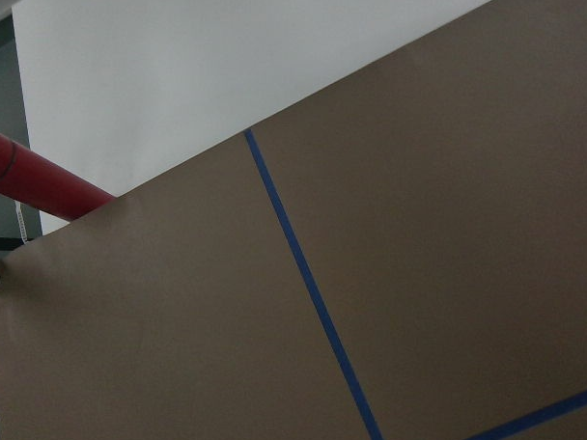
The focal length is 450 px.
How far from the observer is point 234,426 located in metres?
0.43

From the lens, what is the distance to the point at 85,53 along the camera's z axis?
830mm

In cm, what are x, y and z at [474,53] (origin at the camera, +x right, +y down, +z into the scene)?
(19.5, -17.9, 48.2)

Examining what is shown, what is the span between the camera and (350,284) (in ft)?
1.45

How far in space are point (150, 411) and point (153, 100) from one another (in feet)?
1.60

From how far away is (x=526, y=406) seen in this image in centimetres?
36.5

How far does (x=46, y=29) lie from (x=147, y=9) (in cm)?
23.2

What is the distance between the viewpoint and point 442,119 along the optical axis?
46.9cm

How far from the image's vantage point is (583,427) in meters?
0.35

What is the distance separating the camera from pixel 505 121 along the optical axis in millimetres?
448

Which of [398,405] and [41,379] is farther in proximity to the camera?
[41,379]

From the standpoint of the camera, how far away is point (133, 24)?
0.82 meters

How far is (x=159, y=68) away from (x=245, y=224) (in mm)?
407

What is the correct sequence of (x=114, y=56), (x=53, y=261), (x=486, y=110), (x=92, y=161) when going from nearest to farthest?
1. (x=486, y=110)
2. (x=53, y=261)
3. (x=92, y=161)
4. (x=114, y=56)

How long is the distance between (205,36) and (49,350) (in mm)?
532

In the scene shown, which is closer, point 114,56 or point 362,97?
point 362,97

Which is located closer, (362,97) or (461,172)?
(461,172)

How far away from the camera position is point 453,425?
1.235ft

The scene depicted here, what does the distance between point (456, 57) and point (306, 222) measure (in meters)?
0.24

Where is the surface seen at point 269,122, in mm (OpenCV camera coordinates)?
(-28, -116, 532)

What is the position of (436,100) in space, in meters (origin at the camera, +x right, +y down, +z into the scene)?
(0.152, -0.127, 0.477)

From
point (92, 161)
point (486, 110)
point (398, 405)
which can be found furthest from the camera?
point (92, 161)

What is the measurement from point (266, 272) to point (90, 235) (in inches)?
9.49
